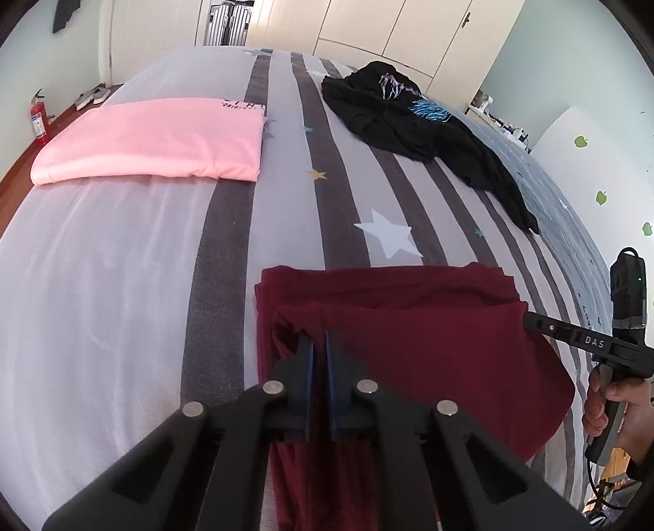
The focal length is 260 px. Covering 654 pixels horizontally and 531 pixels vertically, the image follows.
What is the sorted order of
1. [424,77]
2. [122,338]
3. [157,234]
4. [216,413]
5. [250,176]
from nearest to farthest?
[216,413]
[122,338]
[157,234]
[250,176]
[424,77]

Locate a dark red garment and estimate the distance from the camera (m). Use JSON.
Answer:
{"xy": [414, 341], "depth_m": 0.137}

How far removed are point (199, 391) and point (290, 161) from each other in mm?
242

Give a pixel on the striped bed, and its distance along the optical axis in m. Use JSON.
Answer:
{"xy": [115, 265], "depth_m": 0.147}

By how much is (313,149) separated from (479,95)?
1839 mm

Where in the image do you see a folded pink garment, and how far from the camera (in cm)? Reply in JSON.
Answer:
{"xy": [153, 139], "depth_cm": 19.7}

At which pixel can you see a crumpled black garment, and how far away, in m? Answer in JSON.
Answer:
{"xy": [414, 122], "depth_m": 0.424}

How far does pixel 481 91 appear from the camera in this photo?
126.7 cm

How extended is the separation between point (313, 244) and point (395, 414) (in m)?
0.164

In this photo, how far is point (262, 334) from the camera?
14.9 centimetres

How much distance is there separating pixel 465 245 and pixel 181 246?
0.303m

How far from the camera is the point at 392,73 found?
0.511 metres

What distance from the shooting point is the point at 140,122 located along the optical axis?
20.8 centimetres

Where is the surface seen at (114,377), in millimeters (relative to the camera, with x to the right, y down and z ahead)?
(-133, 71, 109)

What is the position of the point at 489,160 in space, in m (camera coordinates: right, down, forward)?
(0.312, -0.200, 0.392)

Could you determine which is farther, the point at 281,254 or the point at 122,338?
the point at 281,254

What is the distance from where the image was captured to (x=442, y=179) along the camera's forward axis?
0.373 metres

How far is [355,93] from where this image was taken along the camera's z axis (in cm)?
39.6

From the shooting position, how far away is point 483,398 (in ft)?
0.438

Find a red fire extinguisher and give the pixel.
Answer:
(38,118)

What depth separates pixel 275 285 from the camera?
157mm

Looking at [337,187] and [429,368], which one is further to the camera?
[337,187]
